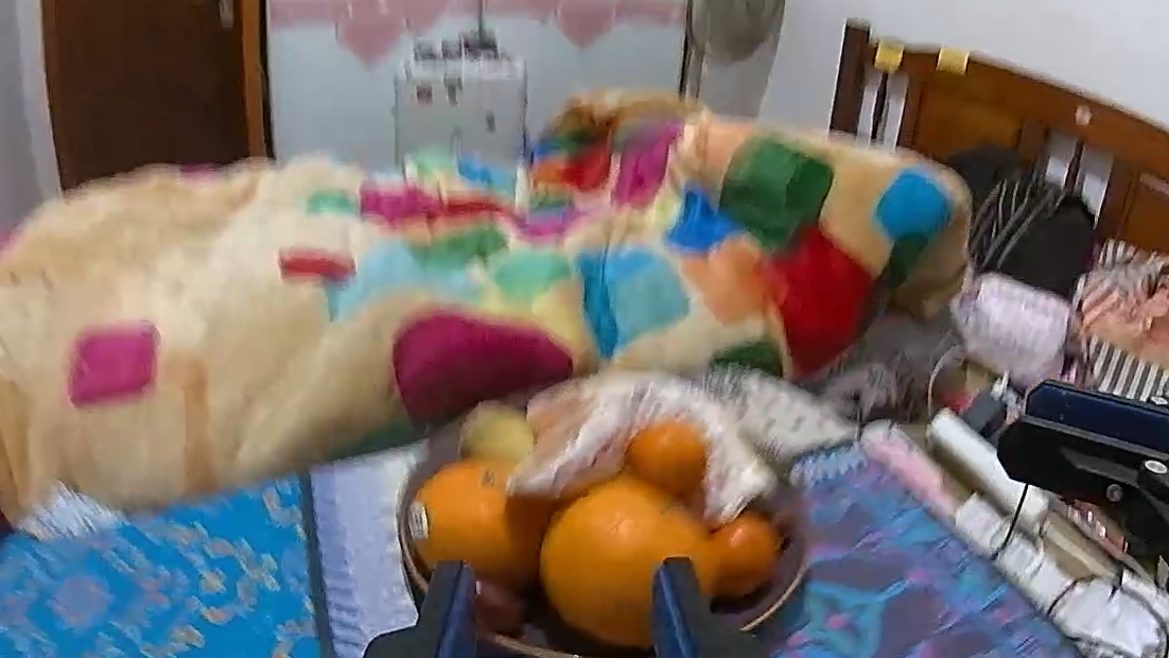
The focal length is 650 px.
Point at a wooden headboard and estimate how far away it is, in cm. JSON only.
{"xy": [939, 99], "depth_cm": 125.1}
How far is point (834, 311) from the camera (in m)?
0.669
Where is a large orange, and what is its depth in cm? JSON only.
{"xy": [604, 544], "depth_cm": 22.1}
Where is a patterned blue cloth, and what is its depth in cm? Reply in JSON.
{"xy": [179, 617], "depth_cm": 25.4}
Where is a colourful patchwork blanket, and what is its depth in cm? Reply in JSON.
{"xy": [173, 334], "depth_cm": 50.3}
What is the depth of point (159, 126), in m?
2.011
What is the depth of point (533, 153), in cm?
121.5
